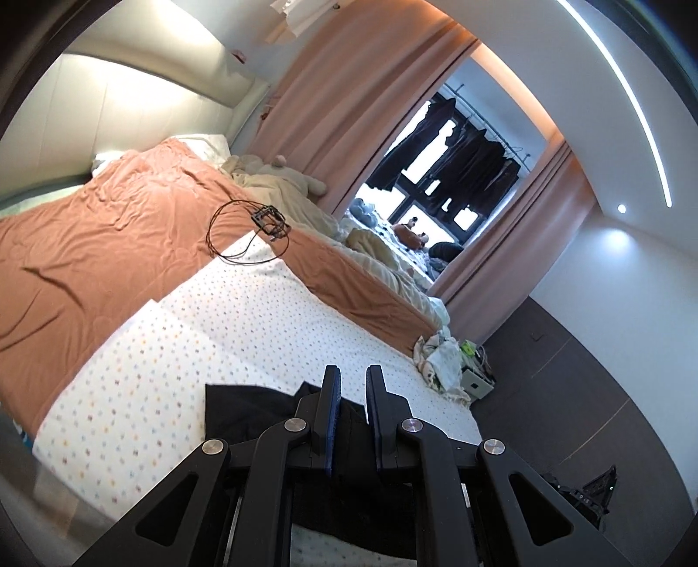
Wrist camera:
In camera coordinates, the bed at pixel (271, 322) has a depth of 0.72 meters.
Depth-wise, the surface at (440, 281) exceeds the surface at (319, 178) by 0.27 meters.
Ranking the surface at (416, 150) and the surface at (563, 325) by depth, the farther comes out as the surface at (416, 150).
The surface at (300, 386) sits 0.59 meters from the camera.
Between the surface at (454, 113) and the surface at (342, 319), the object deeper in the scene is the surface at (454, 113).
